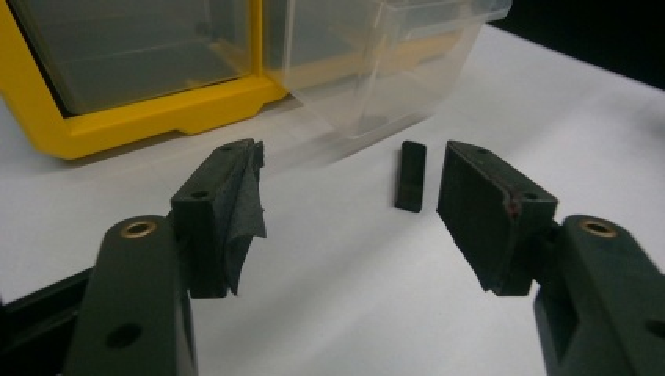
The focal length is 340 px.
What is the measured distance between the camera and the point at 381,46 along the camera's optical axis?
165 mm

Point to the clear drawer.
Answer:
(385, 63)

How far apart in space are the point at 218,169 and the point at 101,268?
3.6cm

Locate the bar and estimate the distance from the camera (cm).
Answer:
(410, 176), 21.9 cm

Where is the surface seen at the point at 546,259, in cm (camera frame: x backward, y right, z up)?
(-7.5, 4.8, -1.6)

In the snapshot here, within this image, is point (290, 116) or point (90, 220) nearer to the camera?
point (90, 220)

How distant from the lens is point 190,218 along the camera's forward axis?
0.247 ft

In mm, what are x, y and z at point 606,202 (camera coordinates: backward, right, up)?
(-240, 195, -10)

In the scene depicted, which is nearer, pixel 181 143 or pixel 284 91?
pixel 181 143

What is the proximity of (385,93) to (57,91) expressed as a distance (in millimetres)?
174

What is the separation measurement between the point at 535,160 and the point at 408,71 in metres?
0.140

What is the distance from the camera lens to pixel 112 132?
0.190 meters

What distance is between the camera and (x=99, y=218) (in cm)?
17.1

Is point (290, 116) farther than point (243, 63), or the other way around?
point (290, 116)

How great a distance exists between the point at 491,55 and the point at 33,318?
0.481 meters

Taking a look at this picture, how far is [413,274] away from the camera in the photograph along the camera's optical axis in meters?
0.174

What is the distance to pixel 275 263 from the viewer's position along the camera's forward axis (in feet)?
0.549

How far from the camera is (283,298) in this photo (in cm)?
15.5

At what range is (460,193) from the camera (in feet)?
0.330
